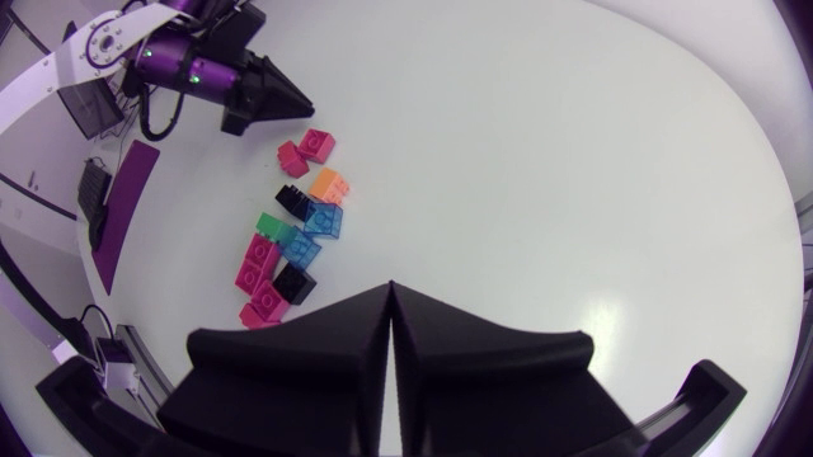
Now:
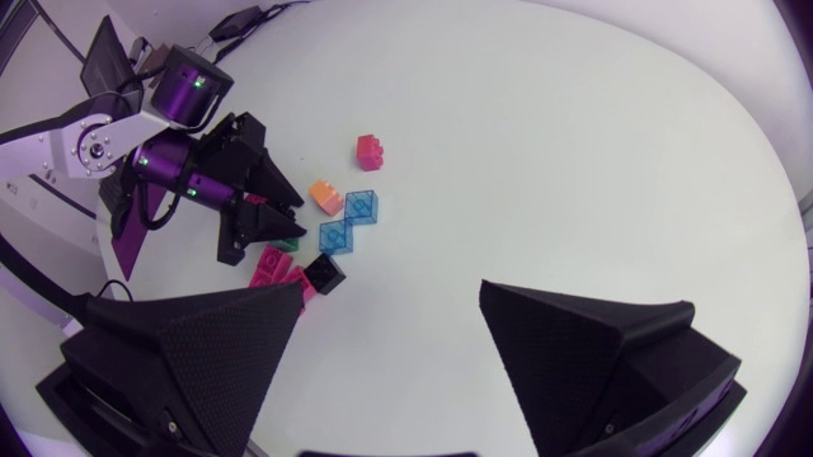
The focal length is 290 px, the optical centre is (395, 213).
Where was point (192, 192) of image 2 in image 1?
moved
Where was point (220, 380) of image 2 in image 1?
on the gripper
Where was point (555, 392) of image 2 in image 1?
on the gripper
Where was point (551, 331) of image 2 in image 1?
on the gripper
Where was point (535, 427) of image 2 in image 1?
on the gripper
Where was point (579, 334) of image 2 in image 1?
on the gripper
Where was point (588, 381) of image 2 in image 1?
on the gripper
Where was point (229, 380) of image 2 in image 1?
on the gripper
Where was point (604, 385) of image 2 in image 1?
on the gripper
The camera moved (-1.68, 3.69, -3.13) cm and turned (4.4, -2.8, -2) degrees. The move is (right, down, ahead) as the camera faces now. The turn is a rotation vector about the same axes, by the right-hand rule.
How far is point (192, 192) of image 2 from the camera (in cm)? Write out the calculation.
Same point in image 1: it moved, so can't triangulate
Depth by eye ≈ 21.6 cm
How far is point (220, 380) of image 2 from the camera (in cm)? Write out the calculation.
Same point in image 1: it moves with the camera, so can't triangulate
Depth by eye ≈ 5.3 cm
